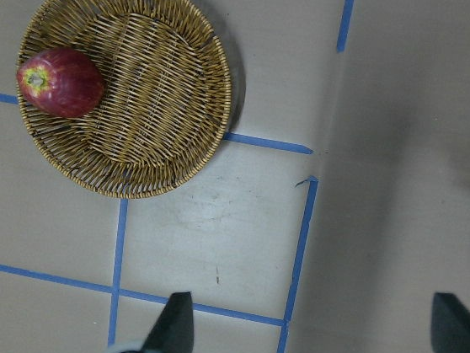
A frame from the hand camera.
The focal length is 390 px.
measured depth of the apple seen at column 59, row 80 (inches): 15.9
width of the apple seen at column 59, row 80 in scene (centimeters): 7.7
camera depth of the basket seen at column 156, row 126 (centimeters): 48.3
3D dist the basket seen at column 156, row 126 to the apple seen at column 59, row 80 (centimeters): 11.7
